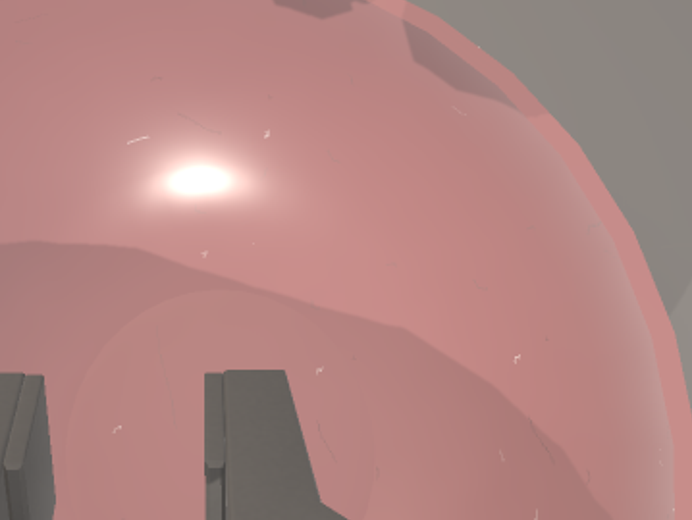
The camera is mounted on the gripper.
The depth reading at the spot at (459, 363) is 20.5 cm.
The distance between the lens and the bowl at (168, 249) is 22.6 cm.
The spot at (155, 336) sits 22.5 cm from the camera.
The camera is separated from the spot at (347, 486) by 21.2 cm.
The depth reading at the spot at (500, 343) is 19.7 cm.
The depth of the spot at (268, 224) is 22.1 cm.
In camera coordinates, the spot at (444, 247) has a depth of 20.1 cm.
